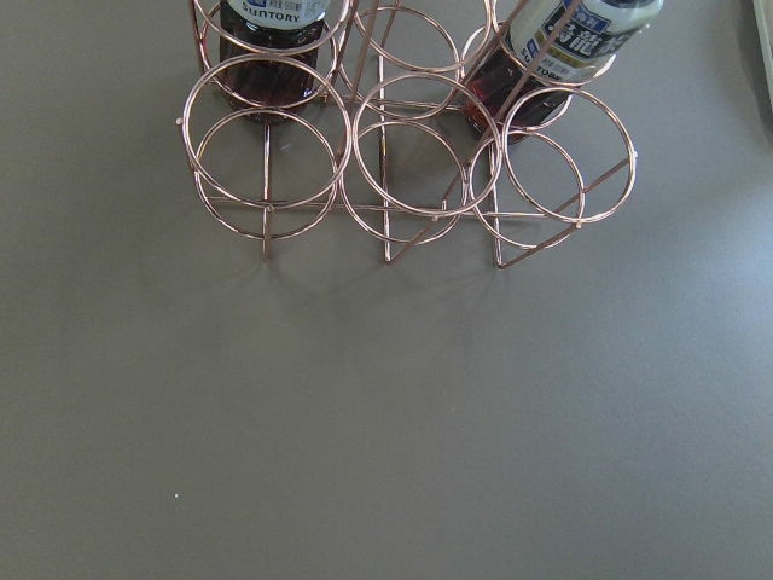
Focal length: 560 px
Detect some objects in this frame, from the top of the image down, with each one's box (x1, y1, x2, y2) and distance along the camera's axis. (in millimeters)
1. dark bottle: [220, 0, 329, 106], 311 mm
2. dark bottle: [463, 0, 663, 132], 297 mm
3. copper wire bottle rack: [178, 0, 637, 269], 440 mm

